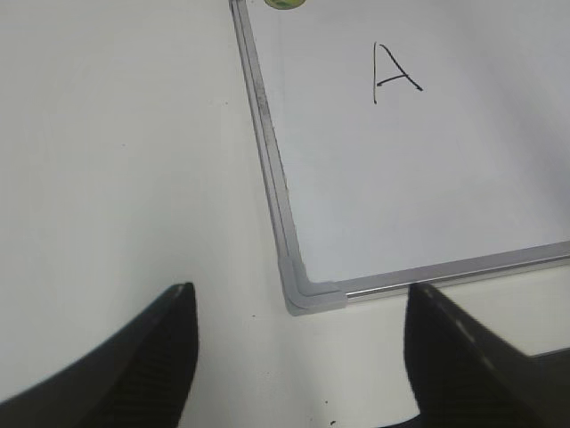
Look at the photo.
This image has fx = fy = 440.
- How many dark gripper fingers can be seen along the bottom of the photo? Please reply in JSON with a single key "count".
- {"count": 2}
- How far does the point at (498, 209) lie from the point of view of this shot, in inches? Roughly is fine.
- 17in
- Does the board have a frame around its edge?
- Yes, a grey frame runs along its visible edges.
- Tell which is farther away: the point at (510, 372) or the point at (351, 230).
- the point at (351, 230)
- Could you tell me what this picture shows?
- A white board with a grey frame and a black handwritten mark on it lies on a pale surface, with two dark gripper fingers reaching in from the bottom and a bit of something greenish at the top edge.
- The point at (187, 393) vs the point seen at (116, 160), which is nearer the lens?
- the point at (187, 393)
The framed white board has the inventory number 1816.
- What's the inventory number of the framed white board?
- Its inventory number is 1816.
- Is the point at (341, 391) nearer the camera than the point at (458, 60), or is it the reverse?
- the point at (341, 391)
